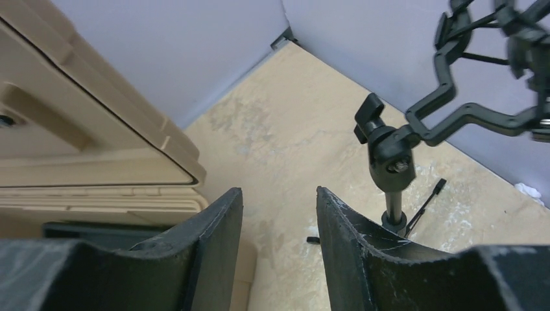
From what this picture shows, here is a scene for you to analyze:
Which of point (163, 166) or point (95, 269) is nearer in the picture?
point (95, 269)

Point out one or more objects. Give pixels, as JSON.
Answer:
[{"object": "nearby shock mount", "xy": [467, 97]}]

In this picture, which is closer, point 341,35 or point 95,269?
point 95,269

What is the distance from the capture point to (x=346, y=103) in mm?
486

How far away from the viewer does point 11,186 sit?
396 millimetres

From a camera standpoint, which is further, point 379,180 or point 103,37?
point 103,37

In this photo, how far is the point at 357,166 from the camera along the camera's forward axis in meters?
0.428

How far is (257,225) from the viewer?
439 millimetres

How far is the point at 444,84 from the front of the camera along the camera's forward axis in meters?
0.120

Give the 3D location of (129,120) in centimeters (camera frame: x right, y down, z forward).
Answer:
(-10.7, -2.8, 19.8)

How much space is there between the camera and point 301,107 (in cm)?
51.6

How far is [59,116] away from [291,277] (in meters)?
0.328

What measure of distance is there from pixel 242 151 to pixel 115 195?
234 mm

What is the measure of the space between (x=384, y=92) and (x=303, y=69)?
0.549 ft

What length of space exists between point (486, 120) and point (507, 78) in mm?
241

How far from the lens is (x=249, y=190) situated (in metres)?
0.474

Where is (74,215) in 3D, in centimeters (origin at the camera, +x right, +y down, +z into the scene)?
(-27.6, 7.5, 37.3)

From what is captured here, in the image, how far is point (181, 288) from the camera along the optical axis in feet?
0.215
